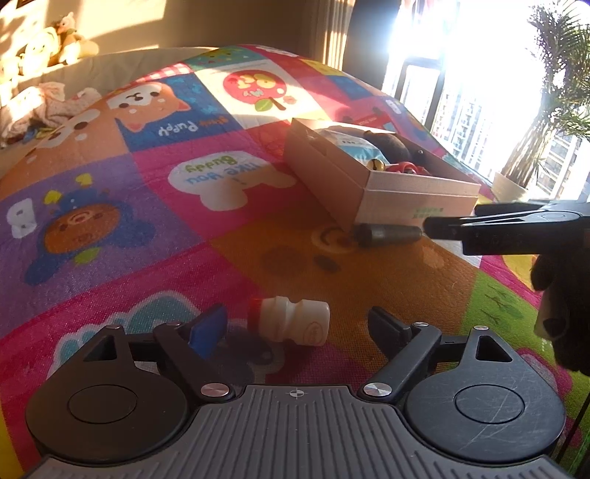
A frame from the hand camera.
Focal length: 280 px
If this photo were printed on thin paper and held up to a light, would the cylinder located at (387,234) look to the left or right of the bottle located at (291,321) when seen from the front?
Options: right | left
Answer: right
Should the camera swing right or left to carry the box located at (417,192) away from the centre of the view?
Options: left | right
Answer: left
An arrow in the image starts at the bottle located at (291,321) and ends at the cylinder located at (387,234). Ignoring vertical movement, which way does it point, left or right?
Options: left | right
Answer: right
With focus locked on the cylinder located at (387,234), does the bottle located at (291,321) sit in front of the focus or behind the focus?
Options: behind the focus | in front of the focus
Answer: in front of the focus
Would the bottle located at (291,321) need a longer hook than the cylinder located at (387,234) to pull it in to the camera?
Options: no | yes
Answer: no
